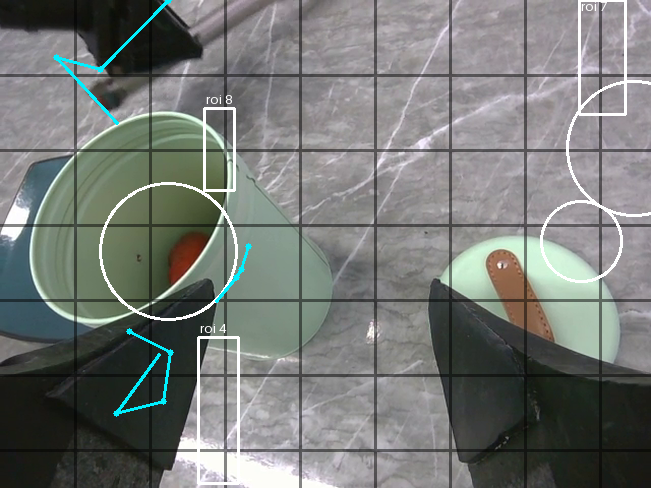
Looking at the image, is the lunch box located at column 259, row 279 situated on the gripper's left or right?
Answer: Left
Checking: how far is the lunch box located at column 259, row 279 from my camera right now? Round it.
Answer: 20 cm
